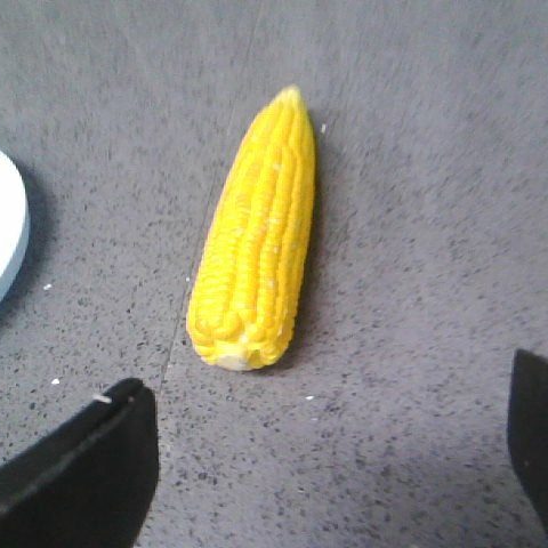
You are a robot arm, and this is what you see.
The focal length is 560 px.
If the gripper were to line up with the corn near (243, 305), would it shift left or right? left
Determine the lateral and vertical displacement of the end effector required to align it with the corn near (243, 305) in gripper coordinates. left by 1.5 inches and down by 1.2 inches
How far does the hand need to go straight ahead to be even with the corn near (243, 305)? 4.6 inches
